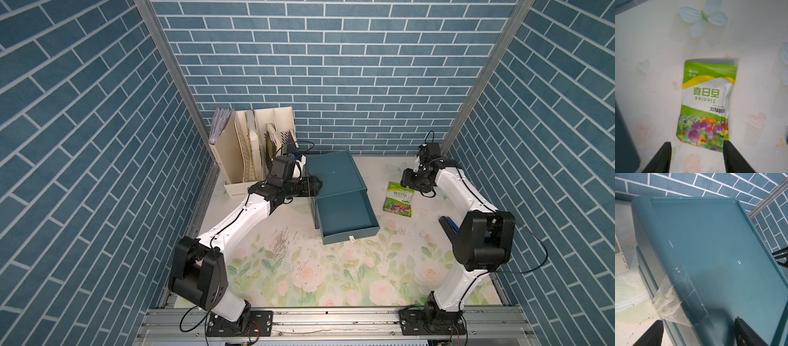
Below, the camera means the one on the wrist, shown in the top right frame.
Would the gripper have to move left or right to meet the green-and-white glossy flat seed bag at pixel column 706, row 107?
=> Right.
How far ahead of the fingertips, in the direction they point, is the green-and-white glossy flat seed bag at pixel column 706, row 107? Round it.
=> 0.12 m.
